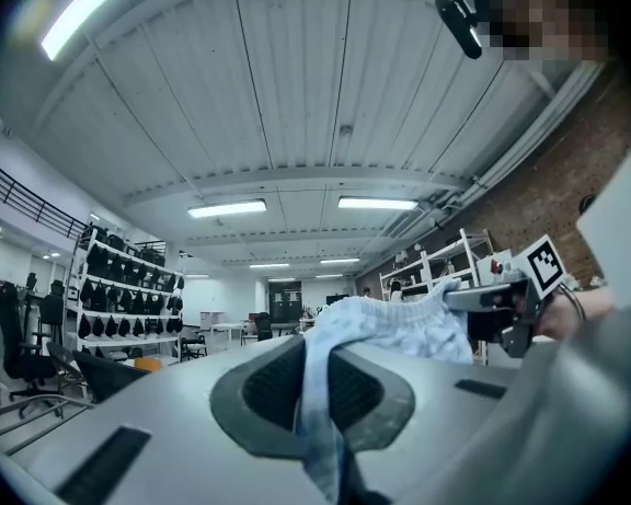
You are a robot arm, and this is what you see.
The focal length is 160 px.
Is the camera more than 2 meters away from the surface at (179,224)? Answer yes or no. yes
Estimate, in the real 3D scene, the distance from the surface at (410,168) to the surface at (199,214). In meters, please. 3.14 meters
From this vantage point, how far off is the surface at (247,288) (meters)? 4.78 meters
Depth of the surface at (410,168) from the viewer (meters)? 2.07 meters
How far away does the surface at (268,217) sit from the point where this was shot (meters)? 3.14 meters
